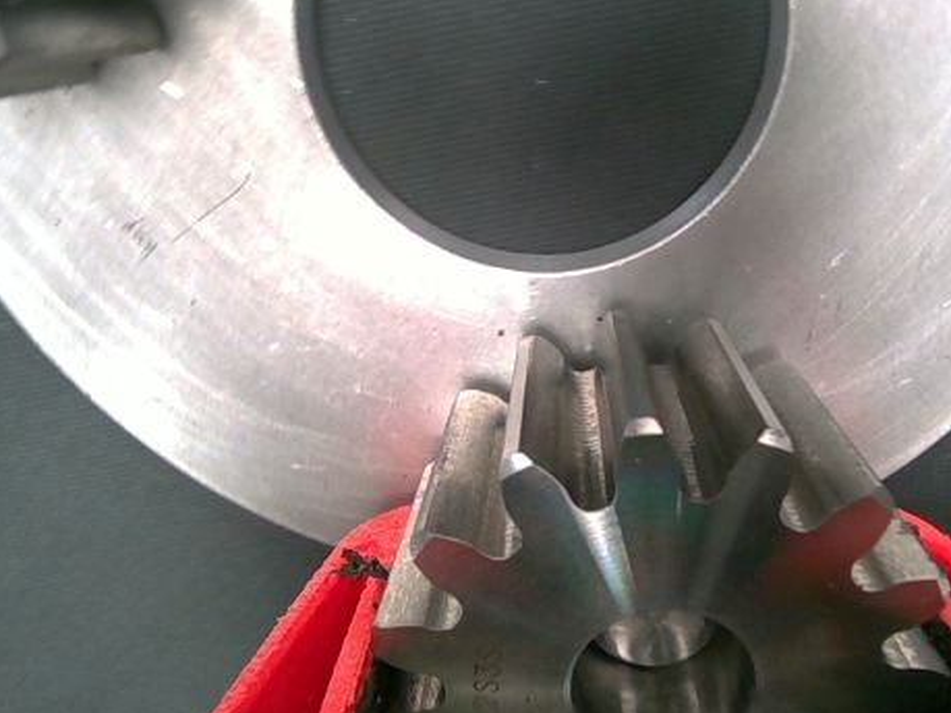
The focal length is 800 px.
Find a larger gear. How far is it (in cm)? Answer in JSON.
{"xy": [653, 614], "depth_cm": 6.8}
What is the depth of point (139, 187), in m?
0.09
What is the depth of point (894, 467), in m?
0.10
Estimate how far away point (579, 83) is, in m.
0.09
